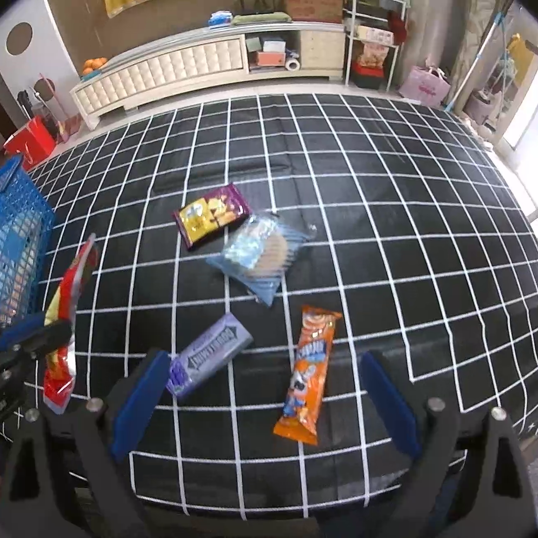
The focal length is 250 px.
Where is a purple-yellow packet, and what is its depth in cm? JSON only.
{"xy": [212, 215], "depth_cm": 25.2}
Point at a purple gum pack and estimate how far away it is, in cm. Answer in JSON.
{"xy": [210, 358], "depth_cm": 18.5}
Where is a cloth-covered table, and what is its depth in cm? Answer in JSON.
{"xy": [408, 207], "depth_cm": 25.3}
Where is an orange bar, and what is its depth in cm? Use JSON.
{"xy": [307, 373], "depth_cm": 17.3}
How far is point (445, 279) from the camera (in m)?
0.216
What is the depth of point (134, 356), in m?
0.208
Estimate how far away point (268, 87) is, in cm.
117.8
